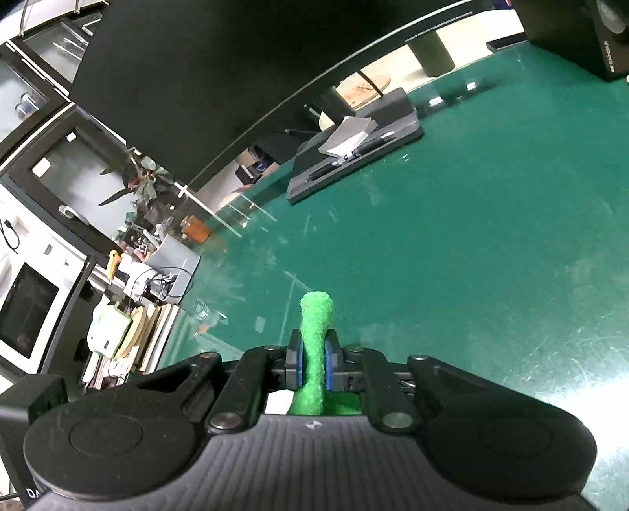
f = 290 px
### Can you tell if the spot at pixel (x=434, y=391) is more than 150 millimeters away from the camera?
no

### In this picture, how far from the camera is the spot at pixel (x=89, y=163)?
Looking through the camera, the spot at pixel (x=89, y=163) is about 102 centimeters away.

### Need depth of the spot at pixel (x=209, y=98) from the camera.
The estimated depth of the spot at pixel (x=209, y=98) from the camera is 33 centimeters.

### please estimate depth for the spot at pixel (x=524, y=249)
The camera is separated from the spot at pixel (x=524, y=249) by 16 centimeters.

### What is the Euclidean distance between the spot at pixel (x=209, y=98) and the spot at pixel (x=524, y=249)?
The distance separating the spot at pixel (x=209, y=98) and the spot at pixel (x=524, y=249) is roughly 40 centimeters.

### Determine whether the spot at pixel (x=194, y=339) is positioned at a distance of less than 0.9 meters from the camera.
yes

